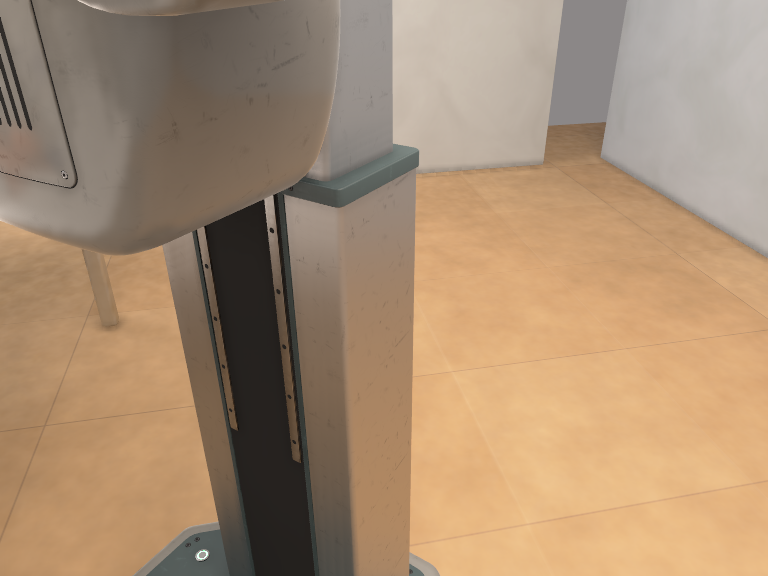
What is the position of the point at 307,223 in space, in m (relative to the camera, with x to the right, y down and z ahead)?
(-0.062, -0.052, 0.506)

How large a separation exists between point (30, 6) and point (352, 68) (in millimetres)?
238

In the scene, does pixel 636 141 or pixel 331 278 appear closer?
pixel 331 278

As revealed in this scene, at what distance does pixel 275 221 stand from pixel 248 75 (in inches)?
8.09

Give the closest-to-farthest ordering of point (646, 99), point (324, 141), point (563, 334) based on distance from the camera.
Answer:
point (324, 141), point (563, 334), point (646, 99)

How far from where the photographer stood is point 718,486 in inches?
56.18

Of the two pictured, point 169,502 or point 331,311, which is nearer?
point 331,311

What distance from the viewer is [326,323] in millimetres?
545

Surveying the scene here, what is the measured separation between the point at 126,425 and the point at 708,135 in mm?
2534

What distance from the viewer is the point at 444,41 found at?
301.4 centimetres

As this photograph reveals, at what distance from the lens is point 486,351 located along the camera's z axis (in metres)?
1.90

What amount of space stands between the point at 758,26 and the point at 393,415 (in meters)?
2.47

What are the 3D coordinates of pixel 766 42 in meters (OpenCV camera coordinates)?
(1.431, -0.918, 2.330)

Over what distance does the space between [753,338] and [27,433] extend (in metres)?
2.11

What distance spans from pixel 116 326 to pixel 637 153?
259.7 cm

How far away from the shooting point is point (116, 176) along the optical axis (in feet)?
1.02

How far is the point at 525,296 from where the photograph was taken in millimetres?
2183

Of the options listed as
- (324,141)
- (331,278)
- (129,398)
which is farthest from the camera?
(129,398)

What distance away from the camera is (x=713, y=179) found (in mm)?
2678

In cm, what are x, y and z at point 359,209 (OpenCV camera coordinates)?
(-2.0, -6.3, 50.3)

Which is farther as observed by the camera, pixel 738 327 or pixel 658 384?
pixel 738 327

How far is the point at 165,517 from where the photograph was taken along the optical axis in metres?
1.36

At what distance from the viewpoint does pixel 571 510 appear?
1369 millimetres
